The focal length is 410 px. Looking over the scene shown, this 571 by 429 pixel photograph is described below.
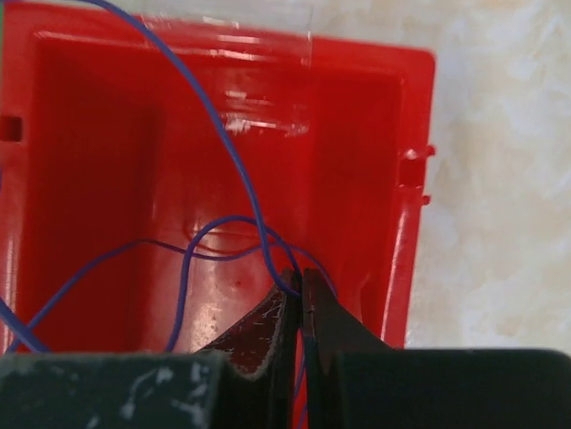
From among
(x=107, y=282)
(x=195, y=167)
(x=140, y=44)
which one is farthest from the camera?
(x=195, y=167)

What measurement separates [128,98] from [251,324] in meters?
0.102

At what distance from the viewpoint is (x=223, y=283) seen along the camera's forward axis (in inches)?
7.69

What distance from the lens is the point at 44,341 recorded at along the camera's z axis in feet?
0.429

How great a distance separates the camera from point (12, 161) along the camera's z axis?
11.7 cm

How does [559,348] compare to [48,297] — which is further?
[559,348]

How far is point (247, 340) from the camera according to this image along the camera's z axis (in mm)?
81

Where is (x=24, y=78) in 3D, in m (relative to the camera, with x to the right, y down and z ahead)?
(-0.071, -0.037, 0.116)

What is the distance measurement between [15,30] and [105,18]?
2.4 cm

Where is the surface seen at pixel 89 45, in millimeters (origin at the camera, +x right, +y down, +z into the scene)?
(-53, -46, 115)

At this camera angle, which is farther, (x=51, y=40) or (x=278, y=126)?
(x=278, y=126)

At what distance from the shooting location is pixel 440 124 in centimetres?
18.8

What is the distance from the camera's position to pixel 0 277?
0.120 meters

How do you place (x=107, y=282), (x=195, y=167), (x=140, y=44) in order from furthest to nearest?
(x=195, y=167) > (x=107, y=282) > (x=140, y=44)

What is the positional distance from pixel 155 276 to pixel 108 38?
11.3 centimetres

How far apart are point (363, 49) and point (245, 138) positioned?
8.7 centimetres

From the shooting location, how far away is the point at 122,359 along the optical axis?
34 millimetres

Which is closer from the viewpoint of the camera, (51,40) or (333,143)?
(51,40)

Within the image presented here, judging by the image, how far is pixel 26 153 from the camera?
11.7 cm

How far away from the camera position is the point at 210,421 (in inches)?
1.21

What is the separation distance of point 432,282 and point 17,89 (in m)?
0.176

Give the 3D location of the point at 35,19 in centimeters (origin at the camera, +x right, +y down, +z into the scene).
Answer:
(-6.7, -5.2, 11.4)

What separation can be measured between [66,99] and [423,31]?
0.150 meters
